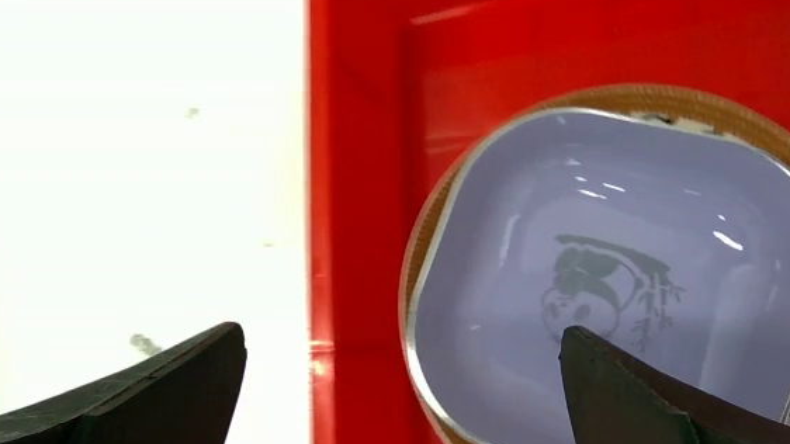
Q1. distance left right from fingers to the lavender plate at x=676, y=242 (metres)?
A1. right: 0.113 m

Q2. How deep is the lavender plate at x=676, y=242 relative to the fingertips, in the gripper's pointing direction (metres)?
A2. 0.076 m

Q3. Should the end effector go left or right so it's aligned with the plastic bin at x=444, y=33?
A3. right

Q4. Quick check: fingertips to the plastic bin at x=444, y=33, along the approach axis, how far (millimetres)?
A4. 238 mm

